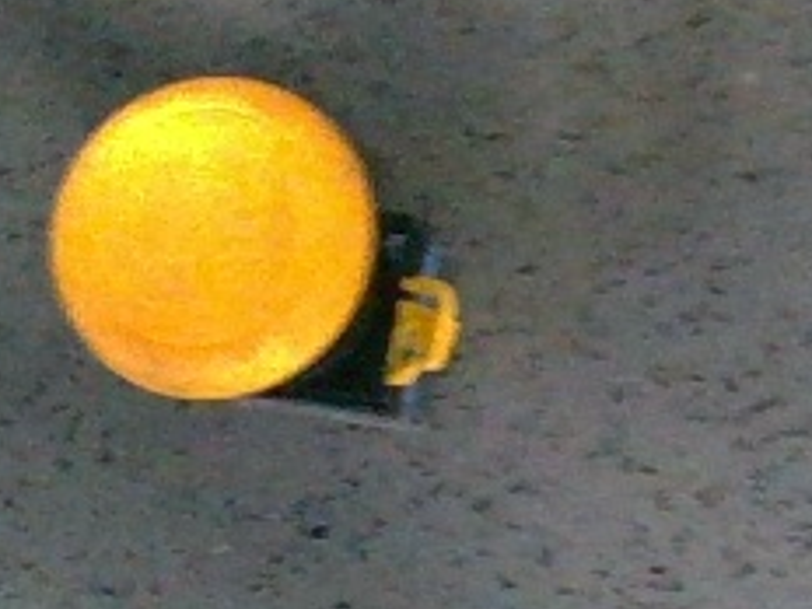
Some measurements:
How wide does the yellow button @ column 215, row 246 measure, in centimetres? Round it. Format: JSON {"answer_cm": 4}
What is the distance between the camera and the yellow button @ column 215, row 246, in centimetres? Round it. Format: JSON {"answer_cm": 15}
